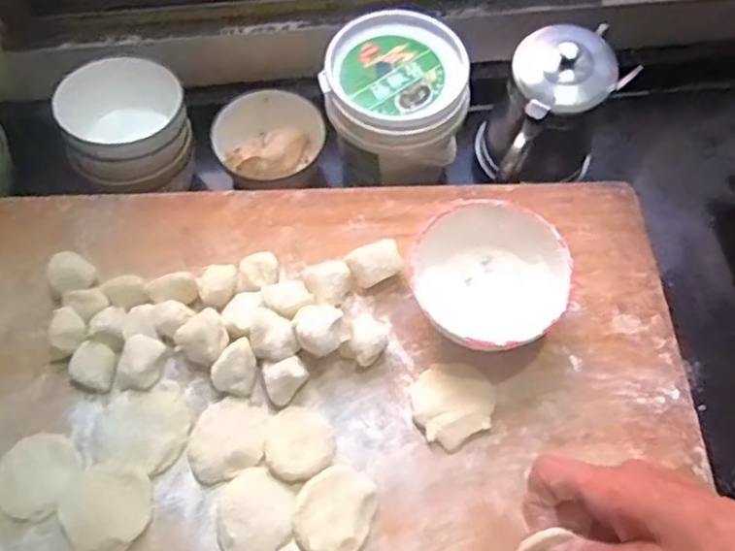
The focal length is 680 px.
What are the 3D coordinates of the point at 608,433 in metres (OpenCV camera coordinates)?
(0.171, 0.112, 0.482)

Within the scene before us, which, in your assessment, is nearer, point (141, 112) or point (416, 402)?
point (416, 402)

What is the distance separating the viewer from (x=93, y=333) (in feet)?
1.62

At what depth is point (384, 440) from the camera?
48.0cm

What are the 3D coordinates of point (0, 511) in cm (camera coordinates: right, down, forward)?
(-24.7, 15.9, 45.5)

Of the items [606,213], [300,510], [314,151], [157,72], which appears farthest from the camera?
[314,151]

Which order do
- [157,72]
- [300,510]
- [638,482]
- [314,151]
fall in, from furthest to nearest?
[314,151], [157,72], [300,510], [638,482]

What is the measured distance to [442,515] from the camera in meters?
0.46

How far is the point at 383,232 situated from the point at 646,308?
8.49 inches

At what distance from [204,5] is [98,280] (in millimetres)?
291

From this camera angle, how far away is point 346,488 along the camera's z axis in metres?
0.46

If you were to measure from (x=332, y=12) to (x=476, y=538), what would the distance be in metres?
0.50

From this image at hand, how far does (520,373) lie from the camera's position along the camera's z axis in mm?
498

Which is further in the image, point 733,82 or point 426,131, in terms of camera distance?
point 733,82

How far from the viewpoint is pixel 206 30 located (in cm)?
66.4

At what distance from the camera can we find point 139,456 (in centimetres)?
46.8

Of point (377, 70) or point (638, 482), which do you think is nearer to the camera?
point (638, 482)

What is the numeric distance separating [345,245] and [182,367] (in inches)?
6.22

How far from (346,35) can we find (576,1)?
0.24m

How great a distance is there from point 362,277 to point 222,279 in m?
0.11

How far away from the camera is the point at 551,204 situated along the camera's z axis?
58.2 cm

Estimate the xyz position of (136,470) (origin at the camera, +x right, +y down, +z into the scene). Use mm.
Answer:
(-159, 134, 465)

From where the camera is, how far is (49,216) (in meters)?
0.56
